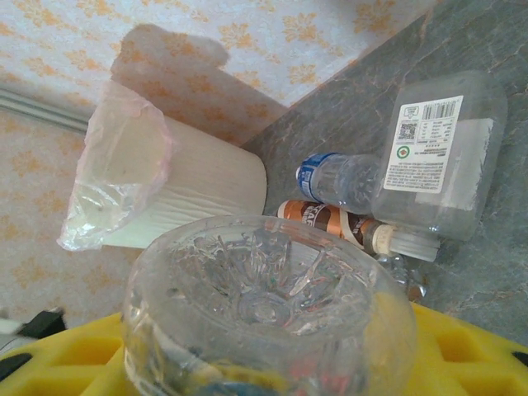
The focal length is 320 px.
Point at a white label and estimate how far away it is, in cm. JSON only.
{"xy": [426, 125], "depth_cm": 28.9}
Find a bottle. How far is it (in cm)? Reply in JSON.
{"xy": [374, 237], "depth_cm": 32.9}
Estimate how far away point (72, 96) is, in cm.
64.9
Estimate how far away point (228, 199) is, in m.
0.546
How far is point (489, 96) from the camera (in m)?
0.257
